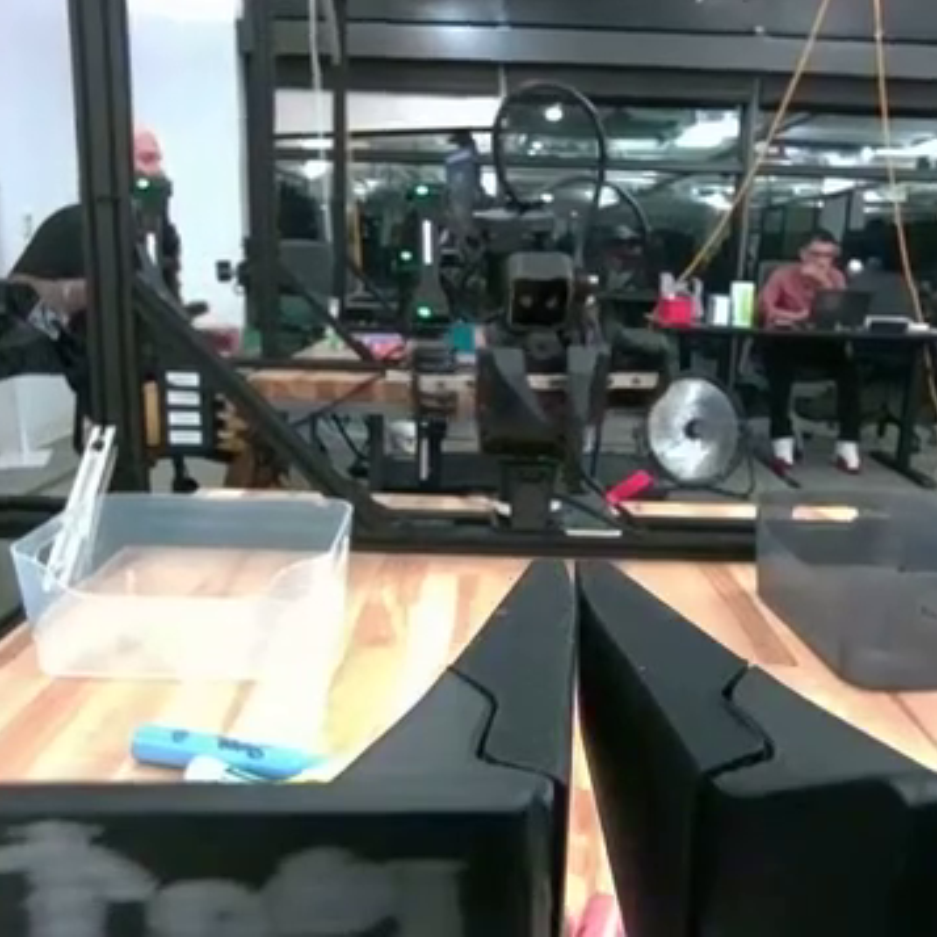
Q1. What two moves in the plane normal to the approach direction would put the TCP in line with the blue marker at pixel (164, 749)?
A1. left: 0.186 m; down: 0.234 m

